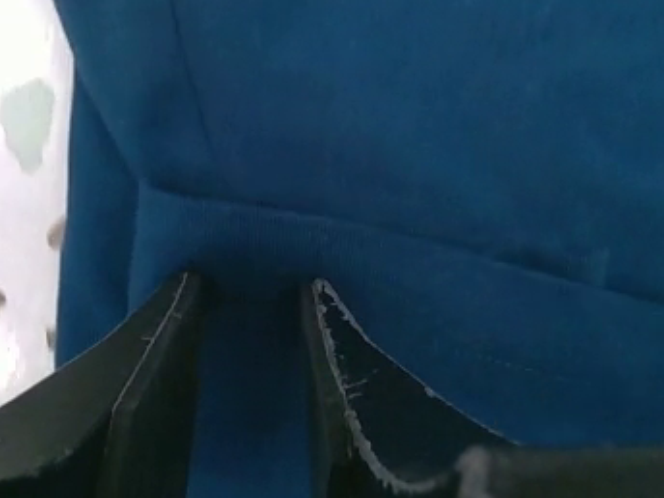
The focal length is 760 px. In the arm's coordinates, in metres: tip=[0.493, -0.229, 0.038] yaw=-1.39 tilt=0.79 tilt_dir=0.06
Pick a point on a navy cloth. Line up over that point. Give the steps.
Navy cloth: at (477, 16)
Spot straight below the gripper: (244, 281)
Offset right in the picture ≈ 0.051 m
Offset up in the picture ≈ 0.058 m
Picture right, in the arm's axes = (cos(yaw), sin(yaw)) = (cos(-1.39), sin(-1.39)) = (0.180, -0.984)
Picture up, in the arm's axes = (-sin(yaw), cos(yaw)) = (0.984, 0.180)
Move = offset right × picture right + offset up × picture up = 0.051 × (0.180, -0.984) + 0.058 × (0.984, 0.180) = (0.066, -0.040) m
New position = tip + move = (0.493, -0.229) + (0.066, -0.040) = (0.559, -0.269) m
Distance to move = √(0.066² + (-0.040)²) = 0.077 m
Lined up before the move (within 0.02 m)? 0.077 ≥ 0.02, so no
